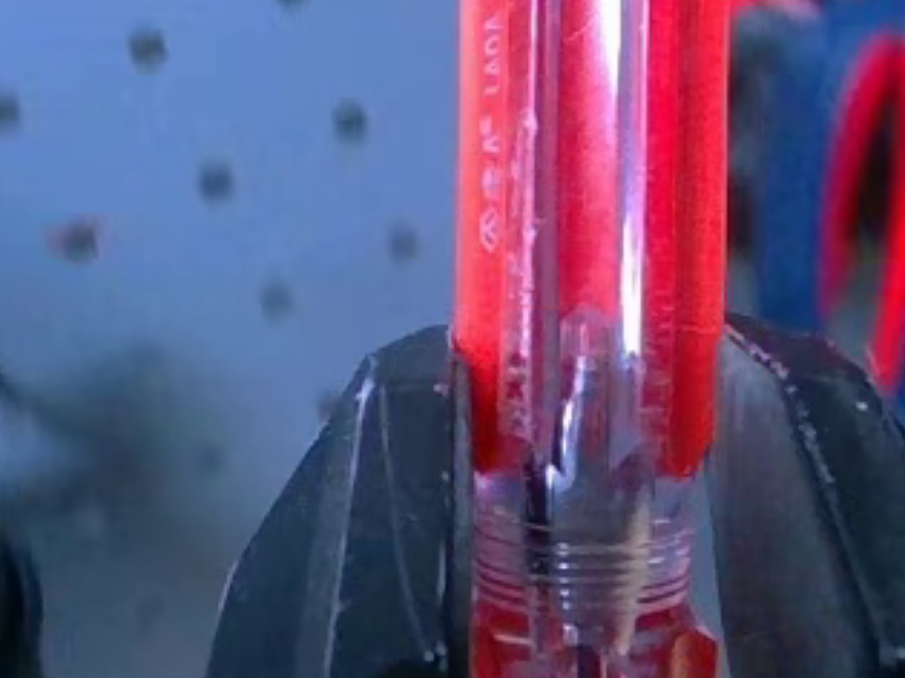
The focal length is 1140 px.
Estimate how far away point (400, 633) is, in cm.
6.4
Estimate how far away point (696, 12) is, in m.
0.09
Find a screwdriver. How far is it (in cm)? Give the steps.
Pixel: (590, 274)
Edges: (455, 304), (722, 309)
Apparent span = √((722 - 455)² + (309 - 304)²) = 267 px
True span ≈ 2.3 cm
Depth = focal length × true span / apparent span = 1140 × 2.3 / 267 = 9.8 cm
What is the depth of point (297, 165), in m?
0.19
